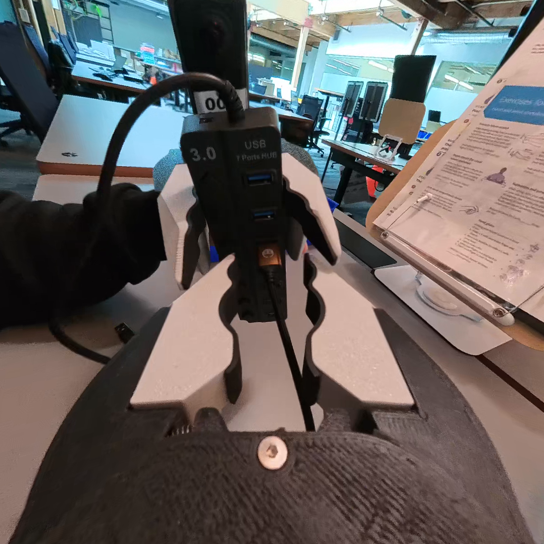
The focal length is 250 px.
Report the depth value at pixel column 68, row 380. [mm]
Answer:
246 millimeters.
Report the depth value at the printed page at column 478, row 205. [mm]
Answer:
368 millimeters.
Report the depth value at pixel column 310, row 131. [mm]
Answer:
3656 millimeters.
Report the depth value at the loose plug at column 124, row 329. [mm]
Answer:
297 millimeters.
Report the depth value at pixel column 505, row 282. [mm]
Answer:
321 millimeters.
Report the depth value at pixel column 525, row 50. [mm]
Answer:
385 millimeters.
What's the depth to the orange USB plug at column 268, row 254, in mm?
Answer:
154 millimeters.
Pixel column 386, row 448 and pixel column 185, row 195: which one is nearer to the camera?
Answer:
Pixel column 386, row 448.
